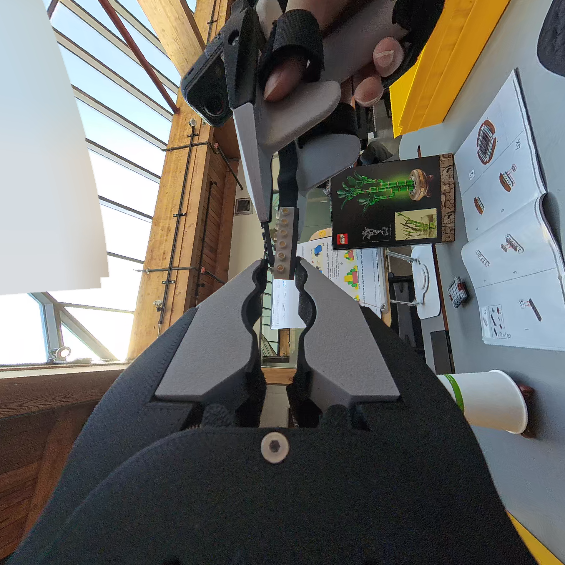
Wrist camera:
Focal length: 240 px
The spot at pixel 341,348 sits 77 mm from the camera.
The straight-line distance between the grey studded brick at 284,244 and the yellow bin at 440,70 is 544 mm.
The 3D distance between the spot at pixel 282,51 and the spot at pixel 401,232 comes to 496 mm.
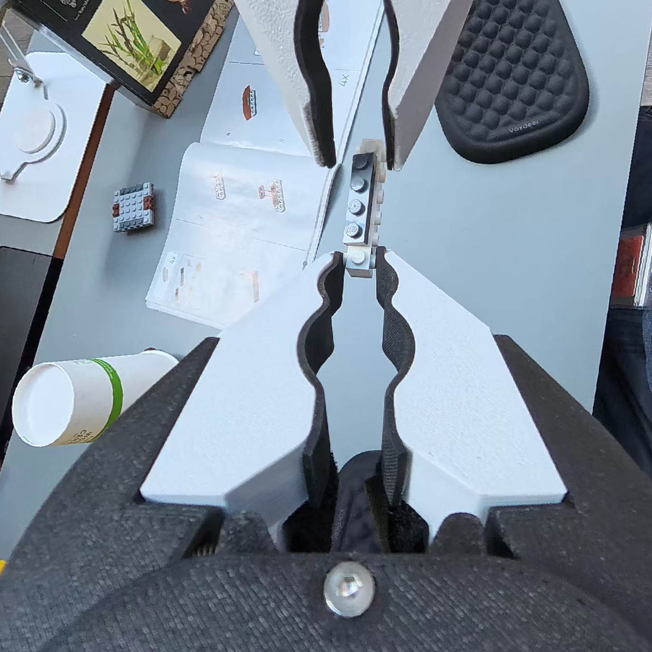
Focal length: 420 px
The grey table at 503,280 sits 354 mm from the camera.
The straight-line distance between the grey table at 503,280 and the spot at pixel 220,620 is 353 mm.
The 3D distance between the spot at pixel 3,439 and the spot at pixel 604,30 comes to 764 mm.
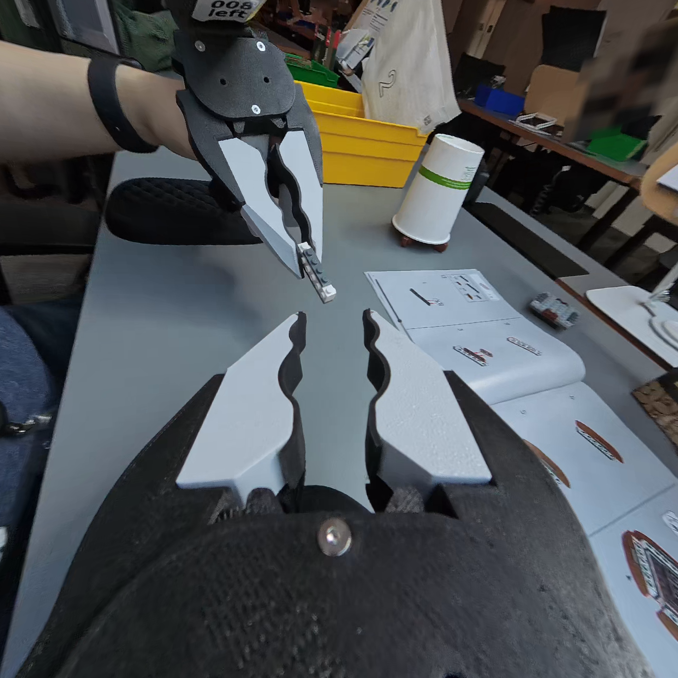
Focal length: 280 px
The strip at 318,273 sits 210 mm from the camera.
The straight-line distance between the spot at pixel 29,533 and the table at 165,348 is 131 mm.
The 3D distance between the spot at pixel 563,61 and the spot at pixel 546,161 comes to 496 mm.
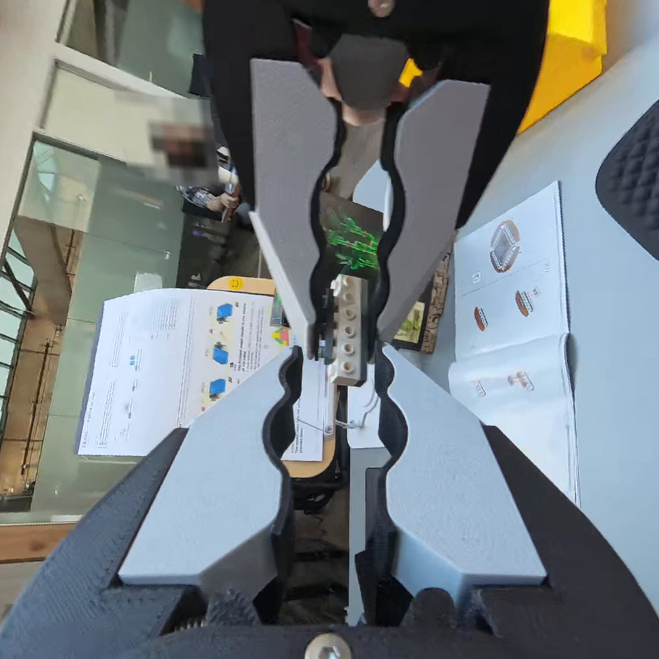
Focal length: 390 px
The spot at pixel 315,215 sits 144 mm from the camera.
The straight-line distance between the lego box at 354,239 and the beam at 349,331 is 451 mm.
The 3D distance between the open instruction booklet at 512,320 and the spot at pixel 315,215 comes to 444 mm.
